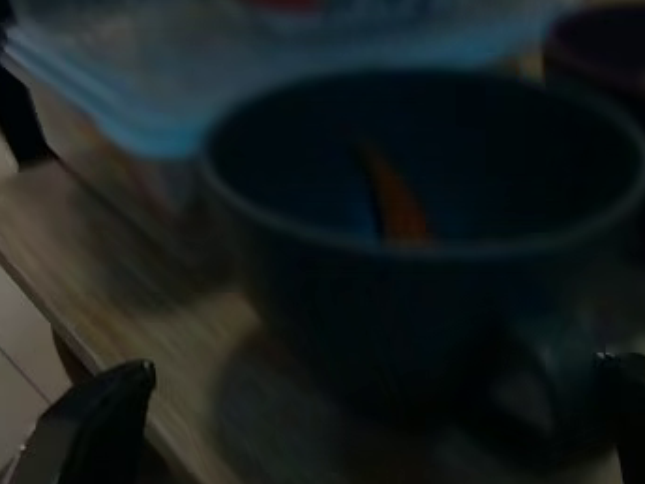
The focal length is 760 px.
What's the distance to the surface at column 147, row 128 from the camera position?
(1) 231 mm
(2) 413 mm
(1) 231 mm
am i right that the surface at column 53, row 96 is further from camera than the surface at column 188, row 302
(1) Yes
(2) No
(1) Yes
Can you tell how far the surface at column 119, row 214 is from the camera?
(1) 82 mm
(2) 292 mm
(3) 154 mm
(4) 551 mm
(2) 292 mm
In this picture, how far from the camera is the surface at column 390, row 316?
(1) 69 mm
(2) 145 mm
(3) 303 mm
(2) 145 mm
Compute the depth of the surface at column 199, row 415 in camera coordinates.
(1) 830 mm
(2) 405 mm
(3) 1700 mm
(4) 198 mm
(4) 198 mm
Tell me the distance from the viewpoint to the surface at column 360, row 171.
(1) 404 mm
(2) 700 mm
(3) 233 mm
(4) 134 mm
(3) 233 mm
